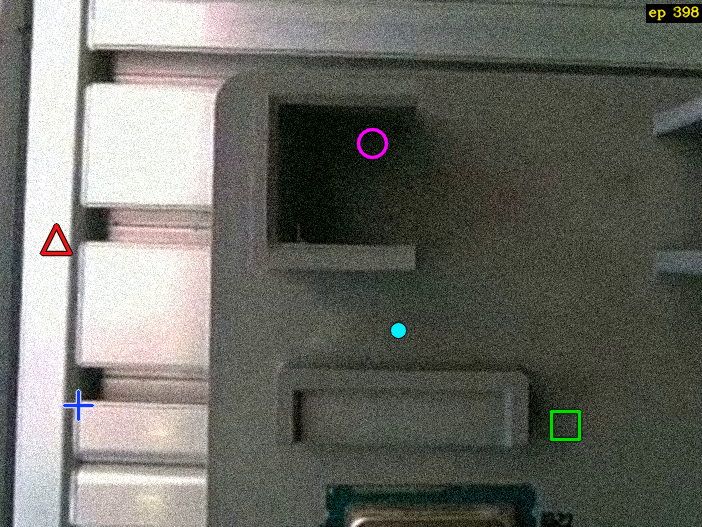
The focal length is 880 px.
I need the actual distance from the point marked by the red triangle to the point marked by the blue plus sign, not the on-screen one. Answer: The distance separating the point marked by the red triangle and the point marked by the blue plus sign is roughly 4.2 centimetres.
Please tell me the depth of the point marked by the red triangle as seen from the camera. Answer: In this image, the depth of the point marked by the red triangle is roughly 22.3 centimetres.
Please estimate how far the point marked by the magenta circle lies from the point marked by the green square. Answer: The direct distance between the point marked by the magenta circle and the point marked by the green square works out to 8.3 centimetres.
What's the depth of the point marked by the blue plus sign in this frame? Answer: Looking through the camera, the point marked by the blue plus sign is about 22.4 centimetres away.
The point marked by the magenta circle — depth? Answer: The depth of the point marked by the magenta circle is 21.2 centimetres.
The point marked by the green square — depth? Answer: Relative to the camera, the point marked by the green square sits at a depth of 21.5 centimetres.
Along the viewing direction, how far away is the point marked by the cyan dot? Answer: The camera is separated from the point marked by the cyan dot by 21.4 centimetres.
